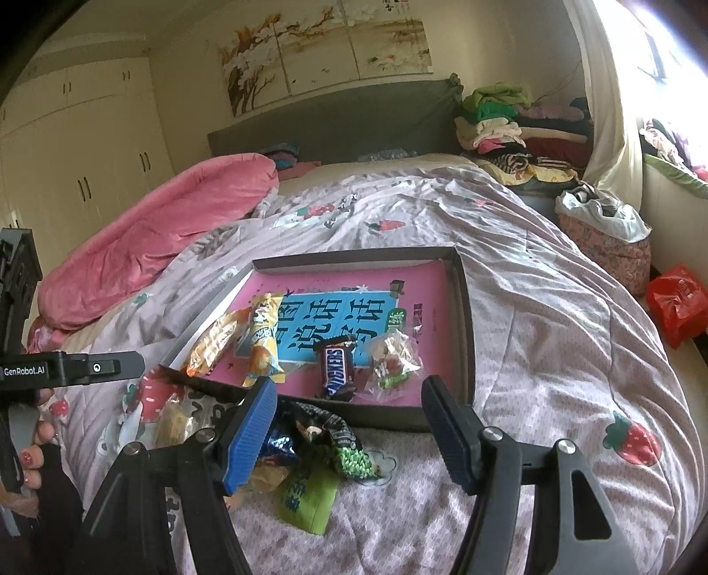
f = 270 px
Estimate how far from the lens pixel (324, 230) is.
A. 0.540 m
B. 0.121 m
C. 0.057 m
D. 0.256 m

A.

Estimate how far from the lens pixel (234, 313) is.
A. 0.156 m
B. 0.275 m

B.

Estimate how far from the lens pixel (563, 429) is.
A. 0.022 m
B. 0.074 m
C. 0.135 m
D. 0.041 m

C.

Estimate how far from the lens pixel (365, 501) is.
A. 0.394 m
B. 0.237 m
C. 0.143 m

C.

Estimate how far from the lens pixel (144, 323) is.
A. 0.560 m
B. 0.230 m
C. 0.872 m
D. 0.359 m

D.

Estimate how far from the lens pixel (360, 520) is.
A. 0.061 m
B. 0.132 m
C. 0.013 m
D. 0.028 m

B.

